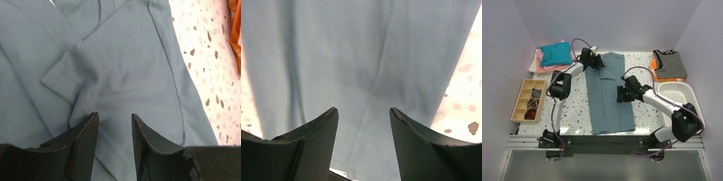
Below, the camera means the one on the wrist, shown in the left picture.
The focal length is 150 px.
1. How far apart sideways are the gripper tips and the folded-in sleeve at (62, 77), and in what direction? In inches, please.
2.1 to the left
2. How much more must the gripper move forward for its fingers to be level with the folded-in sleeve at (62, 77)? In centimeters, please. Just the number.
2.9
